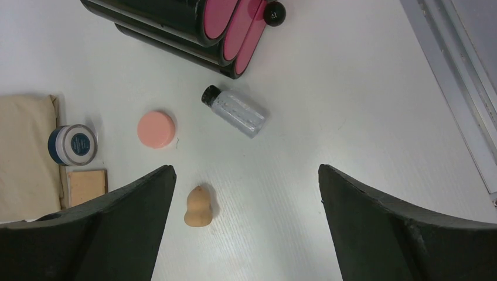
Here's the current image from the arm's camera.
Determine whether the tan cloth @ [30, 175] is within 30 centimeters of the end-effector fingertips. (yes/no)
No.
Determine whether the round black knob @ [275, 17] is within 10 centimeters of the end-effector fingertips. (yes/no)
No.
